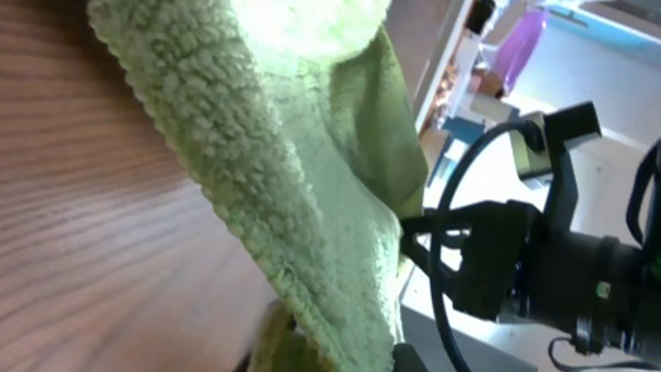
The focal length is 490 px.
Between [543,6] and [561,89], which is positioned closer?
[543,6]

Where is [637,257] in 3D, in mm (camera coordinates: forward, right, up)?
(227, 152, -35)

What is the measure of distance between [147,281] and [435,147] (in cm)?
115.1

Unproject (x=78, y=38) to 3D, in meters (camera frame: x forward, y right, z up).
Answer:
(0.132, -0.065, 0.038)

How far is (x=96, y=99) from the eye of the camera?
148mm

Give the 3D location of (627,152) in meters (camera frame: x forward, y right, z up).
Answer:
(2.802, 1.803, 0.206)

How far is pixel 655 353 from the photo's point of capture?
0.217 meters

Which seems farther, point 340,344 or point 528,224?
point 528,224

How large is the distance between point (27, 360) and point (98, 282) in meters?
0.033

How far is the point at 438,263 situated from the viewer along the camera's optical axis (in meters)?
0.297

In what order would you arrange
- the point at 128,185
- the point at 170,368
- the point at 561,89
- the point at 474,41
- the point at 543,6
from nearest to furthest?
the point at 128,185, the point at 170,368, the point at 474,41, the point at 543,6, the point at 561,89

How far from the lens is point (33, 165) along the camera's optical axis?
0.136 meters

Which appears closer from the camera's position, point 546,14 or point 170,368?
point 170,368

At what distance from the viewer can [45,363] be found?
17.8cm

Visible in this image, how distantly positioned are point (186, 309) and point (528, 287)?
0.627 ft

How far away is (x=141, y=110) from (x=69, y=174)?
3.2 centimetres

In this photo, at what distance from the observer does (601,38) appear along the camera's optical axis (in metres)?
2.632

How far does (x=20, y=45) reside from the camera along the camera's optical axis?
117 mm

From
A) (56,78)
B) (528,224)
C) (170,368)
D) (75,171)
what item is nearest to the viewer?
(56,78)

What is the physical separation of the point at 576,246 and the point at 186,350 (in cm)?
24.0

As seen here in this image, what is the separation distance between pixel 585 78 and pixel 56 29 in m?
3.181

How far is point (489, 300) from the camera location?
0.807ft

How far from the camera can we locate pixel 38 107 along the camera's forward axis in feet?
0.424
